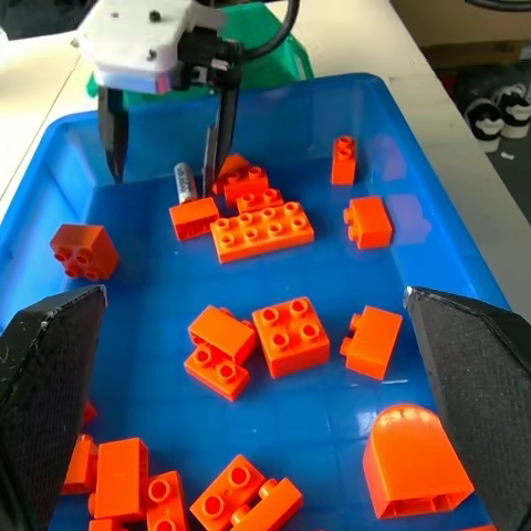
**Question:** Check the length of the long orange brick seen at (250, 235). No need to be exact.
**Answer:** 6 cm

